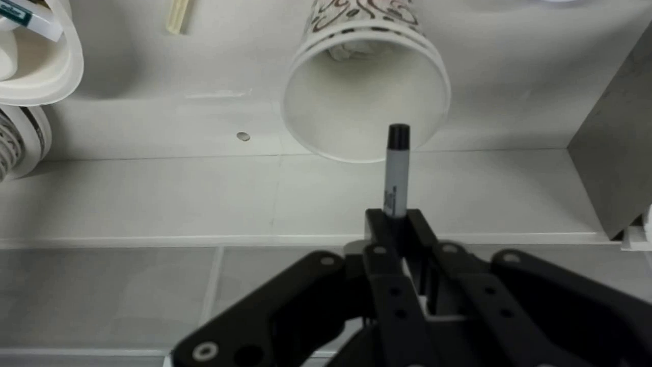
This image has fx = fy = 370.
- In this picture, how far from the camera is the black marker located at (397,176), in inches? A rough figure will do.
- ~6 inches
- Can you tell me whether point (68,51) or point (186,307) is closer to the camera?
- Point (68,51)
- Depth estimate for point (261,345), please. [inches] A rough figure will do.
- ~3 inches
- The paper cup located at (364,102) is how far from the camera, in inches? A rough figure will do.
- ~10 inches
